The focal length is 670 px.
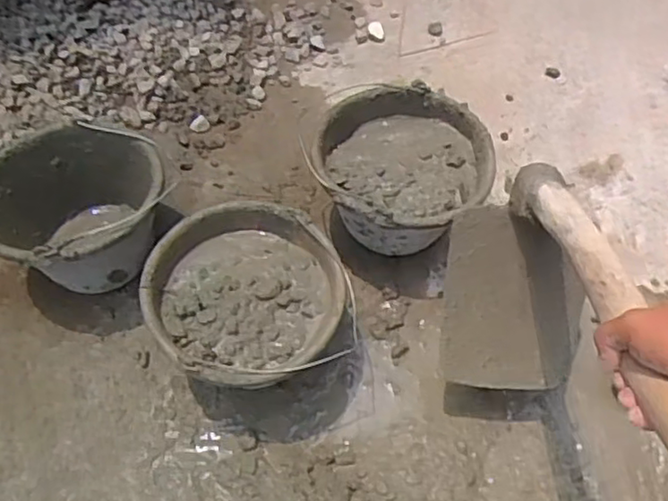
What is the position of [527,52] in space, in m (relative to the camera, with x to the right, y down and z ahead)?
(0.364, -0.373, 1.252)

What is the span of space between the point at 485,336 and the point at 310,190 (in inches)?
15.86

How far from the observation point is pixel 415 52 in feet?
4.119

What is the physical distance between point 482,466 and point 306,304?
1.010ft

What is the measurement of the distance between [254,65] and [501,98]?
0.454m

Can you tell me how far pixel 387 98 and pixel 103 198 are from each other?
474 millimetres

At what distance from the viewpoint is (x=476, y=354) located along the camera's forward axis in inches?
32.29

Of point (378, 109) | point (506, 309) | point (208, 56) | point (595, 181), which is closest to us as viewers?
point (506, 309)

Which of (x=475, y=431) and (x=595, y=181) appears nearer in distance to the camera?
(x=475, y=431)

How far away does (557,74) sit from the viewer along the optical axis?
48.46 inches

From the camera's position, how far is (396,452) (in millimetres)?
860

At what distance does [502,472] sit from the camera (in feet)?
2.798

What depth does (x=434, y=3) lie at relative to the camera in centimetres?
132.8

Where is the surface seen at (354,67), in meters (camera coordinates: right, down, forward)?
(0.037, -0.332, 1.208)

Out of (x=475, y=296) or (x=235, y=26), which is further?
(x=235, y=26)

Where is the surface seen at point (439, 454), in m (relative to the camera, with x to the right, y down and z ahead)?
(0.135, 0.262, 0.854)

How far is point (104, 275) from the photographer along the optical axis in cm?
95.7

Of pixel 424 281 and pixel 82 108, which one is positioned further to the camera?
pixel 82 108

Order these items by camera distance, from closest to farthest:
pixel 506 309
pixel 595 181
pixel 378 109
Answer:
pixel 506 309
pixel 378 109
pixel 595 181

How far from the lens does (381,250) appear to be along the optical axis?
1.017 meters

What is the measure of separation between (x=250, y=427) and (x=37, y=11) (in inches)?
37.53

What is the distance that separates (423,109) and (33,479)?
0.730 metres

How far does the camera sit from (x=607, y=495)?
0.843 meters
